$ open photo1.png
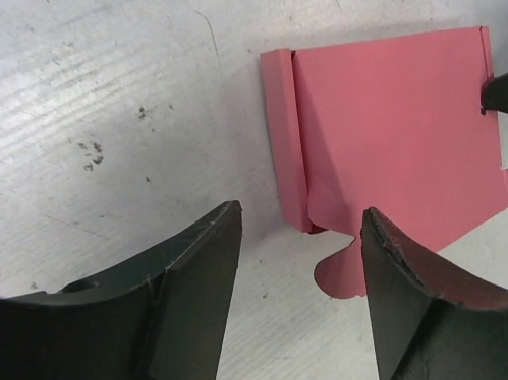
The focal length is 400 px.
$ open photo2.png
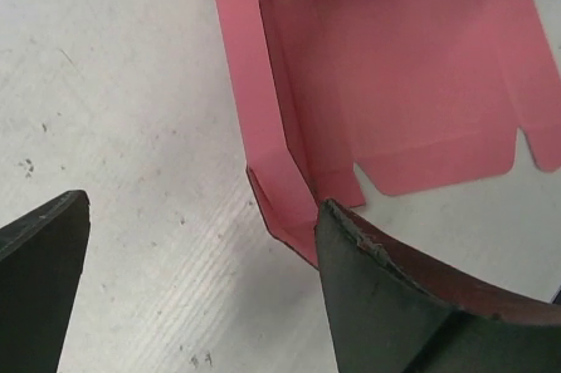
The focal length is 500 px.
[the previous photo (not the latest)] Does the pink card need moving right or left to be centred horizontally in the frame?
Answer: Left.
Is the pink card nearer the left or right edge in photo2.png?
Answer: Right.
